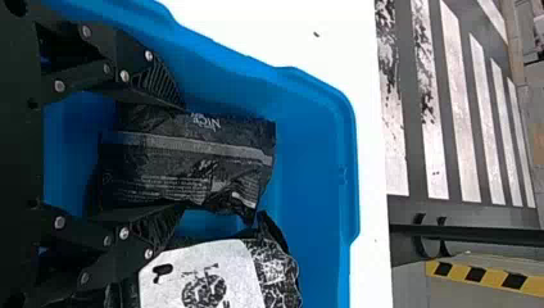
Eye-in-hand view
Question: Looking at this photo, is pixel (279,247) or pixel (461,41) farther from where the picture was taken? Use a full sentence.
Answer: Between pixel (279,247) and pixel (461,41), the object deeper in the scene is pixel (461,41).

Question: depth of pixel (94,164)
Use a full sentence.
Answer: Pixel (94,164) sits 0.18 m from the camera.

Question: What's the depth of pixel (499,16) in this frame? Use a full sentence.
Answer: By my estimate, pixel (499,16) is 5.16 m from the camera.

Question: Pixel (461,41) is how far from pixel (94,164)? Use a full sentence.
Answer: A string stretched from pixel (94,164) to pixel (461,41) would measure 4.26 m.

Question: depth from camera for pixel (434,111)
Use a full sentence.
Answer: The distance from the camera to pixel (434,111) is 2.53 m.

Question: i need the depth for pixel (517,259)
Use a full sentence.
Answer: The distance between the camera and pixel (517,259) comes out to 2.03 m.

